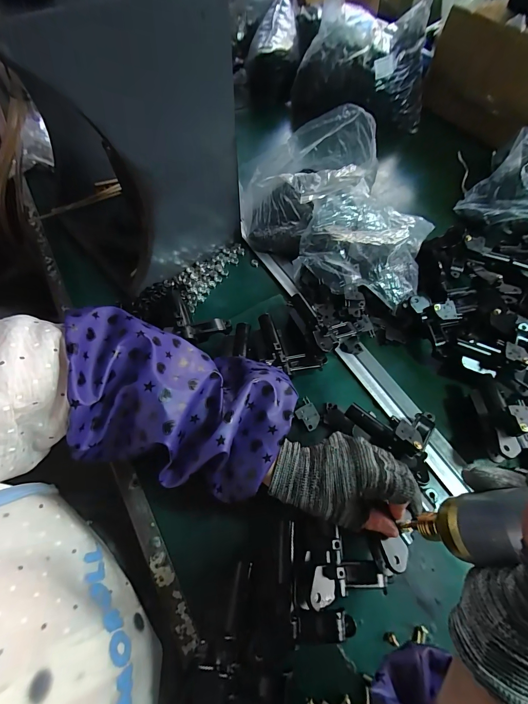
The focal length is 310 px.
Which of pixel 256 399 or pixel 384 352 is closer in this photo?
pixel 256 399

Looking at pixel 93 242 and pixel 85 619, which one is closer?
pixel 85 619

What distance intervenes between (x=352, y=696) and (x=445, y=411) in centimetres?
28.1

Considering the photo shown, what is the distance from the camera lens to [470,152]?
65.7 cm

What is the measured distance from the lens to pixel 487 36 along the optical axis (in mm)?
594

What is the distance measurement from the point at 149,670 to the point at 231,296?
15.15 inches

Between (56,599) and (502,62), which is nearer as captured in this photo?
(56,599)

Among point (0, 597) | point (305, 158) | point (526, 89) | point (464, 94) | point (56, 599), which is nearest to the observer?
point (0, 597)

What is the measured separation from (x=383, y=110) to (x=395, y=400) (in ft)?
2.198

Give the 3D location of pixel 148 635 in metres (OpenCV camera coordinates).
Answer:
(-0.085, 0.209, 0.240)

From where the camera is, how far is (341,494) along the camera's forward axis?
25.0 centimetres

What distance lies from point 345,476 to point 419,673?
11.7cm

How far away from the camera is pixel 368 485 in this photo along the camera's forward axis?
24.5 centimetres

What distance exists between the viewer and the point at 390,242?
0.429m

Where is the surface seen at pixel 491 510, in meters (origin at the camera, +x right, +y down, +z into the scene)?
(0.129, 0.090, 0.179)

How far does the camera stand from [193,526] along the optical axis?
1.039ft

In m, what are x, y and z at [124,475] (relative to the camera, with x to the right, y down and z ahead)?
(-0.146, 0.128, 0.337)

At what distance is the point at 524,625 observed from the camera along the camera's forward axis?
0.138 metres

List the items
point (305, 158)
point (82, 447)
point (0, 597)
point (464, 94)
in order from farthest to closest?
point (464, 94)
point (305, 158)
point (82, 447)
point (0, 597)

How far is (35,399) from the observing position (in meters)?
0.217

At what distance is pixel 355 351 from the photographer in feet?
1.342

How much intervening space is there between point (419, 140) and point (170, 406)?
2.738ft

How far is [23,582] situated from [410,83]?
3.120 feet
